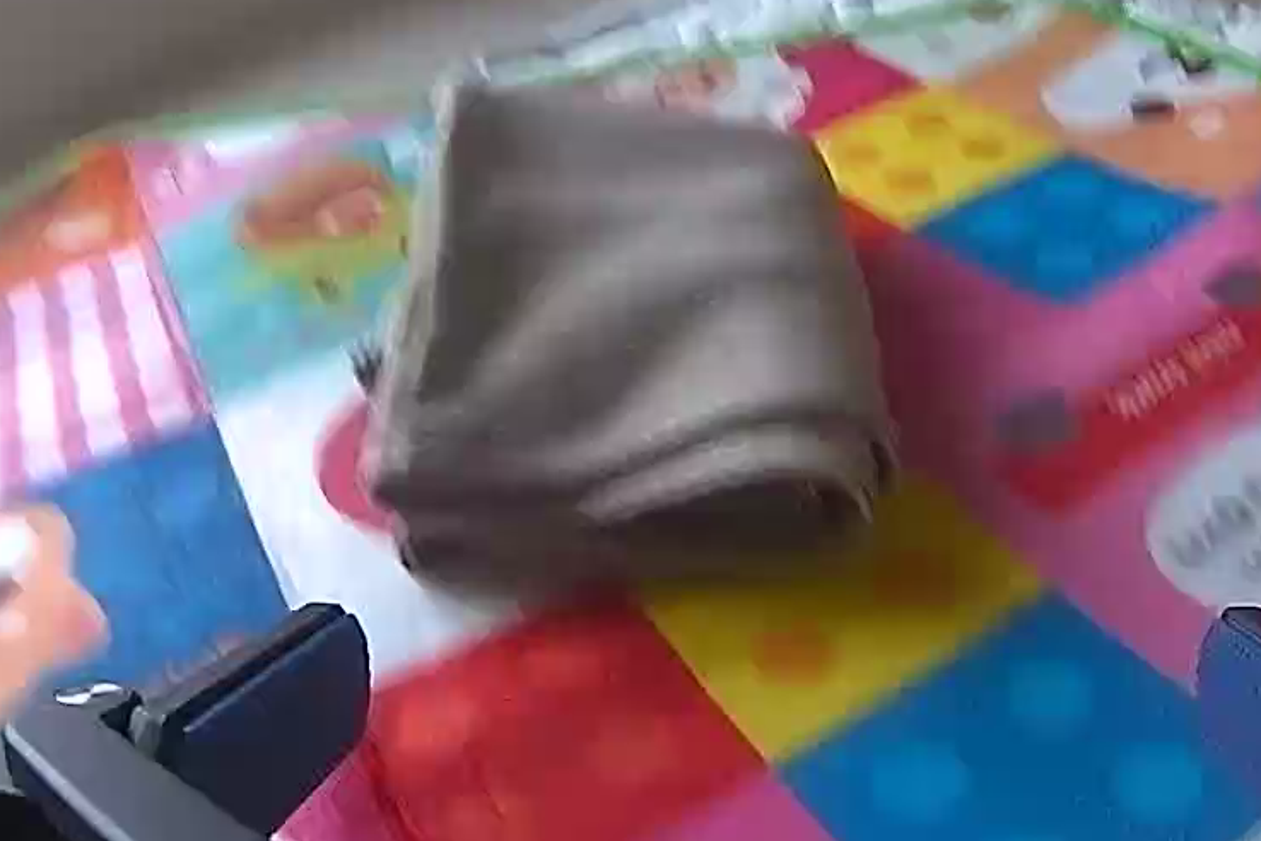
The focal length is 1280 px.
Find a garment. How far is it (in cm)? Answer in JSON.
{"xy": [626, 370], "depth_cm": 38.5}
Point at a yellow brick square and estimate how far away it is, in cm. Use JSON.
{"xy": [807, 648], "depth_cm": 34.4}
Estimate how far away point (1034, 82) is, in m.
0.614
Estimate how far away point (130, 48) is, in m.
1.383
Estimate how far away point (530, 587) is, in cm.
37.8
